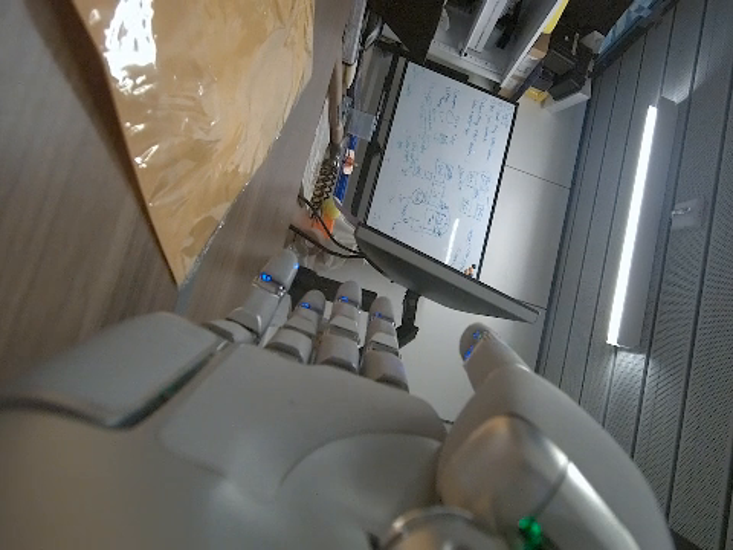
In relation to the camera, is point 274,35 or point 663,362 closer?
point 274,35

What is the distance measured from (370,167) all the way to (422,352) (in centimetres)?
111.8

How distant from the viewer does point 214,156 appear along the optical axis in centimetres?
23.3

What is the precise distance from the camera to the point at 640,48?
1.960 meters

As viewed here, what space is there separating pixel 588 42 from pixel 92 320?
2.590 m

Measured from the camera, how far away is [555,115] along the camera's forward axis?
2.333 m

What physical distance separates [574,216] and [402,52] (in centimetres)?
149.8

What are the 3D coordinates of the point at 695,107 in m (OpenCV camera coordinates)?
(1.616, -0.758, 1.505)

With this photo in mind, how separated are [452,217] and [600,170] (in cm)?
107.1

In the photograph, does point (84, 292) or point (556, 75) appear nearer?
point (84, 292)

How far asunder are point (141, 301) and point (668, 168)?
2.259 metres

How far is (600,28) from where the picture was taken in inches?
71.83

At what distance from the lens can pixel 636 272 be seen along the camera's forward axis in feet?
5.193

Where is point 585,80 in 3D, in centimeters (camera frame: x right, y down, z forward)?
(134.3, -109.8, 195.2)

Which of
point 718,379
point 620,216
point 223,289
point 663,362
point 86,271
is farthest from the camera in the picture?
point 620,216

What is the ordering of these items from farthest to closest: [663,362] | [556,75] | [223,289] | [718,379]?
[556,75] → [663,362] → [718,379] → [223,289]

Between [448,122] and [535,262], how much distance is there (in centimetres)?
108.6

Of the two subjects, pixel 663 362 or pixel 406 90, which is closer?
pixel 663 362

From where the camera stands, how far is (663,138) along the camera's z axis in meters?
1.611

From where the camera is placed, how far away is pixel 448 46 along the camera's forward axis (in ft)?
6.529

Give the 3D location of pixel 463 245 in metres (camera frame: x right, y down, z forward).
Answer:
(0.589, -0.164, 1.972)

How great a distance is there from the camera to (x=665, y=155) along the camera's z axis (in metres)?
1.609

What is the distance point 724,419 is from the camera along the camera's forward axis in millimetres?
1098
